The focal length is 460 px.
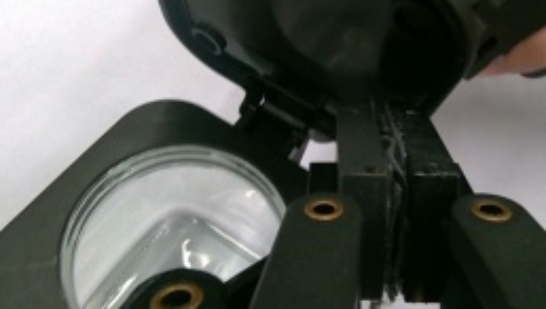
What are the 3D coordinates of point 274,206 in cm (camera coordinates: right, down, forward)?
(0.1, 1.3, 11.9)

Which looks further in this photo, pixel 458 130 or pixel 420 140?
pixel 458 130

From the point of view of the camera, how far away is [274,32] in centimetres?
12.4

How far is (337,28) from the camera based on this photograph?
0.114 m

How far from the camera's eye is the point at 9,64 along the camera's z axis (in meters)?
0.241

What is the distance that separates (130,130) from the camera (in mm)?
134

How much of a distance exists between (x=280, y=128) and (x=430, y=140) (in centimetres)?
6.6

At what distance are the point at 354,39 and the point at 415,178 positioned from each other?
0.050 meters

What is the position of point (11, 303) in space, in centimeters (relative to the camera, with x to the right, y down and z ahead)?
(-5.7, 3.3, 11.1)

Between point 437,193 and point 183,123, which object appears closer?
point 437,193

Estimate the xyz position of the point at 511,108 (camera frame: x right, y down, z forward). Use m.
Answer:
(0.148, -0.028, 0.269)

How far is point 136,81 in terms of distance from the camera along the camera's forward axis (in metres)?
0.245

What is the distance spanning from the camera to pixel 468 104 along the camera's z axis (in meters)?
0.266

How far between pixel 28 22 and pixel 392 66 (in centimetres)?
22.1

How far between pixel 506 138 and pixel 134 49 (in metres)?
0.217

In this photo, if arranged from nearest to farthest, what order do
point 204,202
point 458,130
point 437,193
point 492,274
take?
point 492,274
point 437,193
point 204,202
point 458,130

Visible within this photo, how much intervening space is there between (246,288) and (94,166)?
0.073 m

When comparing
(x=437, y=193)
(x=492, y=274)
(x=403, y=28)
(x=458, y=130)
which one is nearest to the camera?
(x=492, y=274)

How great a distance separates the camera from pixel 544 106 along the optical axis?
274 millimetres

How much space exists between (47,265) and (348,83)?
8.5 cm

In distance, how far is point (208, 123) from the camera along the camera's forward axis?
5.46 inches

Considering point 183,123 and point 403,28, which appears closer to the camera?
point 403,28

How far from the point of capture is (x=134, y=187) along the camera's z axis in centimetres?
12.9
